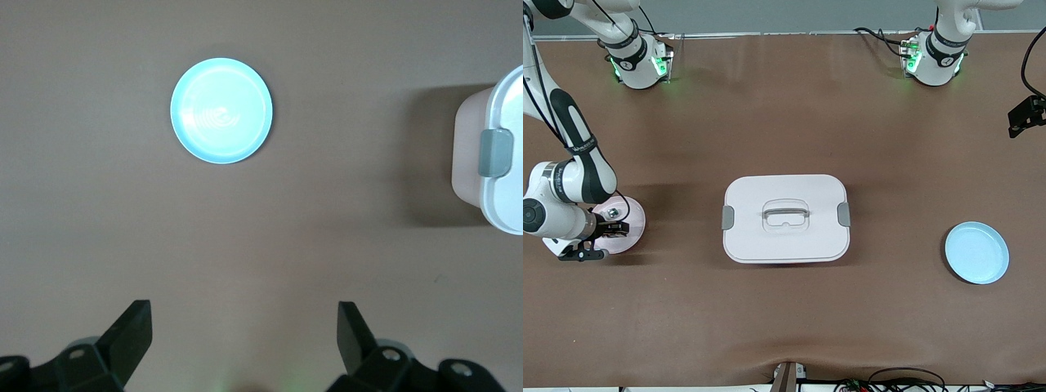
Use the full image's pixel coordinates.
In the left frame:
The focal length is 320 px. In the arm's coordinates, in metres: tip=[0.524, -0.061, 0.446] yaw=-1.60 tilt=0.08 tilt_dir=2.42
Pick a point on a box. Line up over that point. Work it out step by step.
Box: pixel (499, 156)
Where the gripper would land: (271, 197)
Offset right in the image ≈ 0.315 m
Offset up in the image ≈ 0.074 m
Image right, in the arm's axes = (cos(yaw), sin(yaw)) = (cos(-1.60), sin(-1.60)) = (-0.029, -1.000)
Image up, in the arm's axes = (-sin(yaw), cos(yaw)) = (1.000, -0.029)
Move = offset right × image right + offset up × image up = 0.315 × (-0.029, -1.000) + 0.074 × (1.000, -0.029) = (0.065, -0.317) m
New position = tip + move = (0.524, -0.061) + (0.065, -0.317) = (0.589, -0.378) m
Length of the move = √(0.065² + (-0.317)²) = 0.324 m
Lined up already (within 0.02 m)? 0.324 ≥ 0.02, so no
